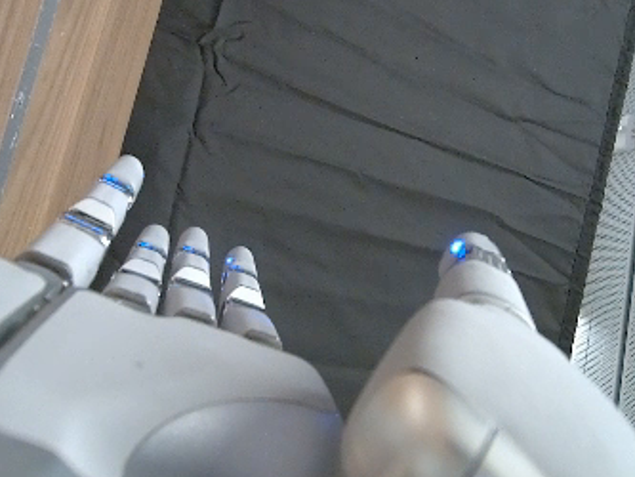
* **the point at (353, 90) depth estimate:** 27 in
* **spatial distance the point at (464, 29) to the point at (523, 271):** 16 in
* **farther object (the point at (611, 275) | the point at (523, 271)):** the point at (611, 275)
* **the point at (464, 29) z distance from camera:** 30 in
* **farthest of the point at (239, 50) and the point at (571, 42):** the point at (571, 42)
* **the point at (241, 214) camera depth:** 24 in
